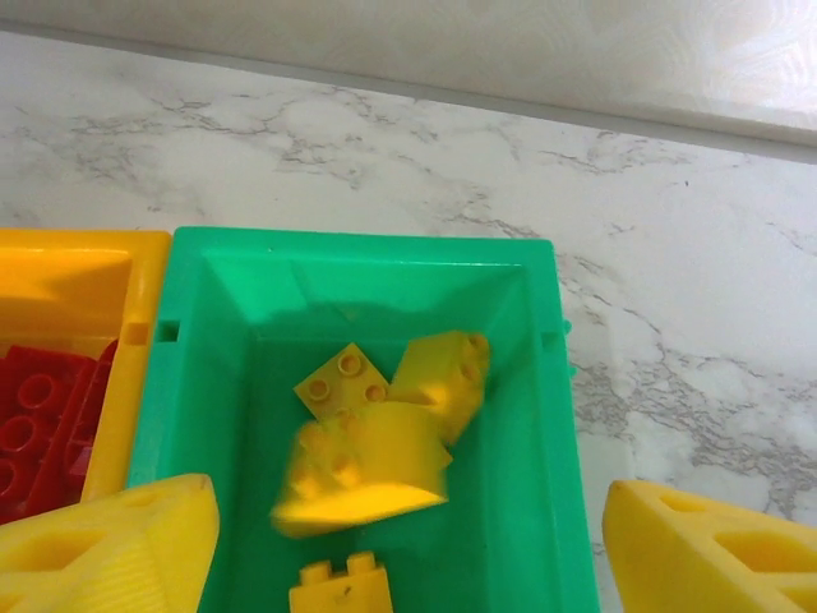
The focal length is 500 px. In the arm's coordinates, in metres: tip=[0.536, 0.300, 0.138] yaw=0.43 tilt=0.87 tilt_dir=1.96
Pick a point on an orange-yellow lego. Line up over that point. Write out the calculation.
Orange-yellow lego: pixel (367, 465)
Going straight down, the gripper lands at: (400, 525)
Offset right in the picture ≈ -0.010 m
Offset up in the picture ≈ 0.016 m
Picture right, in the arm's axes = (cos(yaw), sin(yaw)) = (cos(0.43), sin(0.43)) = (0.909, 0.417)
Picture up, in the arm's axes = (-sin(yaw), cos(yaw)) = (-0.417, 0.909)
Move = offset right * picture right + offset up * picture up = -0.010 * (0.909, 0.417) + 0.016 * (-0.417, 0.909) = (-0.016, 0.010) m
Target = tip + move = (0.536, 0.300) + (-0.016, 0.010) = (0.520, 0.310) m
Length of the move = sqrt((-0.016)^2 + 0.010^2) = 0.019 m
Lined up to begin with (within 0.02 m)? 0.019 < 0.02, so yes
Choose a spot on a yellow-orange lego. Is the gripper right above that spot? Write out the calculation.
Yellow-orange lego: pixel (347, 382)
Going straight down, the gripper lands at: (400, 525)
Offset right in the picture ≈ -0.022 m
Offset up in the picture ≈ 0.054 m
Picture right, in the arm's axes = (cos(yaw), sin(yaw)) = (cos(0.43), sin(0.43)) = (0.909, 0.417)
Picture up, in the arm's axes = (-sin(yaw), cos(yaw)) = (-0.417, 0.909)
Move = offset right * picture right + offset up * picture up = -0.022 * (0.909, 0.417) + 0.054 * (-0.417, 0.909) = (-0.043, 0.040) m
Target = tip + move = (0.536, 0.300) + (-0.043, 0.040) = (0.493, 0.340) m
Length of the move = sqrt((-0.043)^2 + 0.040^2) = 0.059 m
Lined up (within 0.02 m)? 0.059 >= 0.02, so no
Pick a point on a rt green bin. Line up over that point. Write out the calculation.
Rt green bin: pixel (259, 305)
Going straight down, the gripper lands at: (400, 525)
Offset right in the picture ≈ -0.053 m
Offset up in the picture ≈ 0.073 m
Picture right, in the arm's axes = (cos(yaw), sin(yaw)) = (cos(0.43), sin(0.43)) = (0.909, 0.417)
Picture up, in the arm's axes = (-sin(yaw), cos(yaw)) = (-0.417, 0.909)
Move = offset right * picture right + offset up * picture up = -0.053 * (0.909, 0.417) + 0.073 * (-0.417, 0.909) = (-0.079, 0.044) m
Target = tip + move = (0.536, 0.300) + (-0.079, 0.044) = (0.457, 0.344) m
Length of the move = sqrt((-0.079)^2 + 0.044^2) = 0.090 m
Lined up to begin with (within 0.02 m)? 0.090 >= 0.02, so no
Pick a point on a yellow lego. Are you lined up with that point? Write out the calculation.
Yellow lego: pixel (359, 590)
Going straight down, the gripper lands at: (400, 525)
Offset right in the picture ≈ -0.013 m
Offset up in the picture ≈ -0.021 m
Picture right, in the arm's axes = (cos(yaw), sin(yaw)) = (cos(0.43), sin(0.43)) = (0.909, 0.417)
Picture up, in the arm's axes = (-sin(yaw), cos(yaw)) = (-0.417, 0.909)
Move = offset right * picture right + offset up * picture up = -0.013 * (0.909, 0.417) + (-0.021) * (-0.417, 0.909) = (-0.003, -0.025) m
Target = tip + move = (0.536, 0.300) + (-0.003, -0.025) = (0.533, 0.275) m
Length of the move = sqrt((-0.003)^2 + (-0.025)^2) = 0.025 m
Lined up (within 0.02 m)? 0.025 >= 0.02, so no
